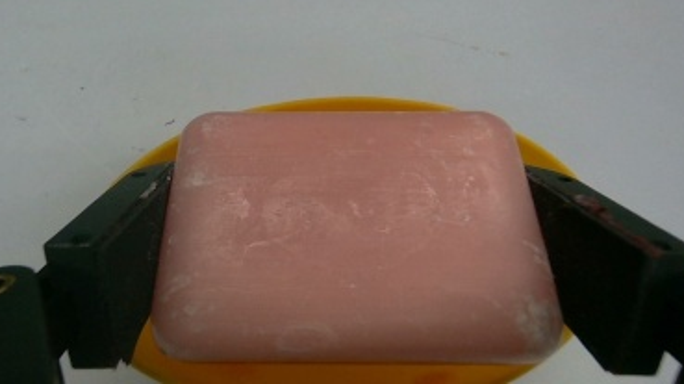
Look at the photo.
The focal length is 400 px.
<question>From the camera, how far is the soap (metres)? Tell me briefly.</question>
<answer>The soap has a depth from the camera of 0.072 metres.</answer>
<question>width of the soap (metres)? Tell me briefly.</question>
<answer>Side to side, the width of the soap is about 0.047 metres.</answer>
